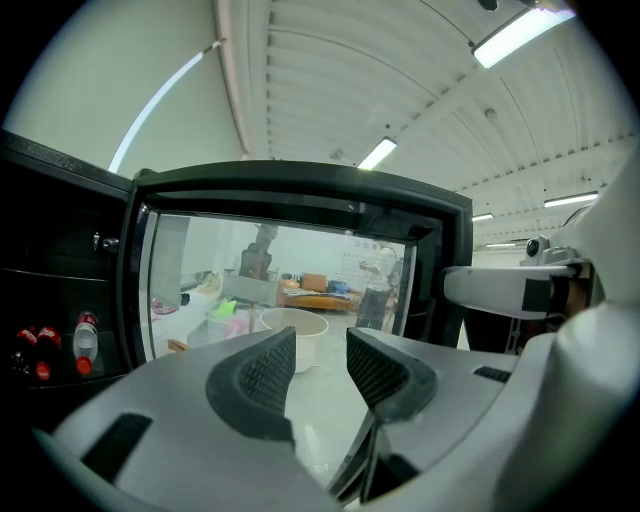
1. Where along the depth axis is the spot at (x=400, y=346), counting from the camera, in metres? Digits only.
0.071
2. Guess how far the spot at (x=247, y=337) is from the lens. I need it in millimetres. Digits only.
84
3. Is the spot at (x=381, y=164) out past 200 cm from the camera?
Yes.
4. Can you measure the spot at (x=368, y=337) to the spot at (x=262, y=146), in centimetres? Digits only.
302.2
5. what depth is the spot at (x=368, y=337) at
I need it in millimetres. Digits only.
88
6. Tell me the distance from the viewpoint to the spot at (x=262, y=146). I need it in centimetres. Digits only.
218.8
